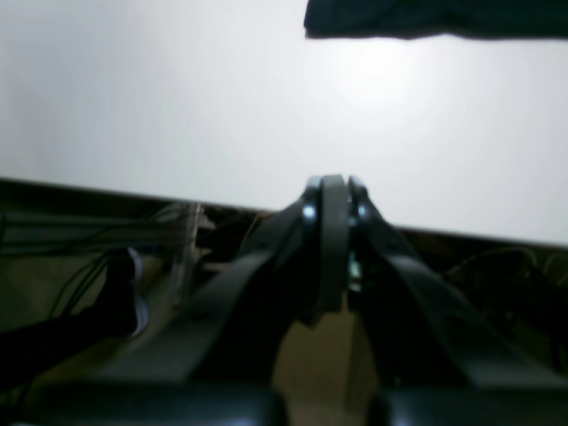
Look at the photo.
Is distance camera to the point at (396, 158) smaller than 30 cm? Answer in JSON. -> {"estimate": true}
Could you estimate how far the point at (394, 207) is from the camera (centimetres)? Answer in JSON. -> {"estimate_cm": 16.1}
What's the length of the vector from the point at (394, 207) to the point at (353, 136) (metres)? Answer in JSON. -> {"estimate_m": 0.044}
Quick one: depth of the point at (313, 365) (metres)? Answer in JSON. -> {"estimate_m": 0.887}
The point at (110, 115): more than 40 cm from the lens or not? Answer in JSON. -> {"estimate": false}
